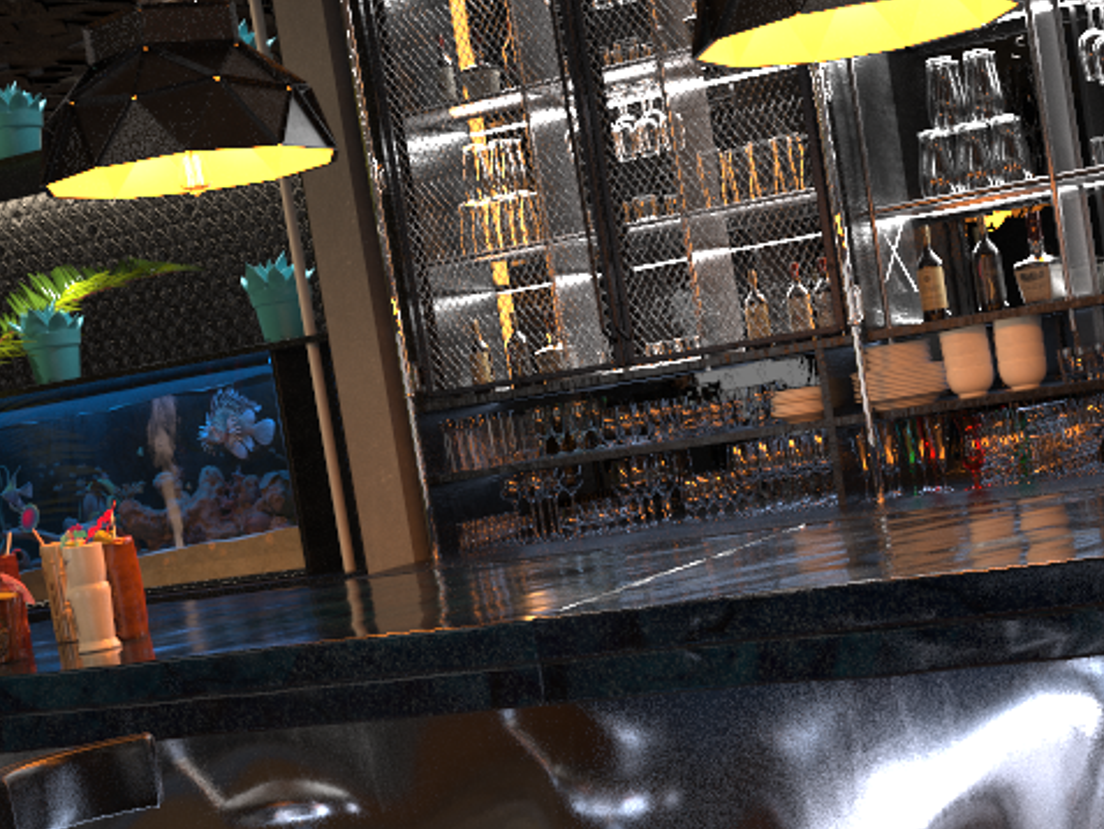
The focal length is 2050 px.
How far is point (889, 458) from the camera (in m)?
6.364
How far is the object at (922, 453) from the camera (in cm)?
636.0
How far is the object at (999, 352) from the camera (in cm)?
614.6
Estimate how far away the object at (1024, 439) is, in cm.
624.7
